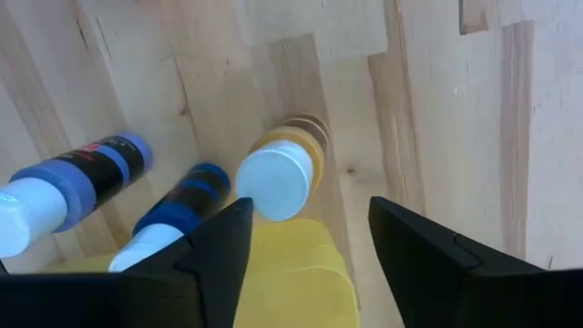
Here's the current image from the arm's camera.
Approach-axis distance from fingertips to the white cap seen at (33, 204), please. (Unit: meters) about 0.009 meters
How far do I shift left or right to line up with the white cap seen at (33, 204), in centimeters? 11.4 centimeters to the left
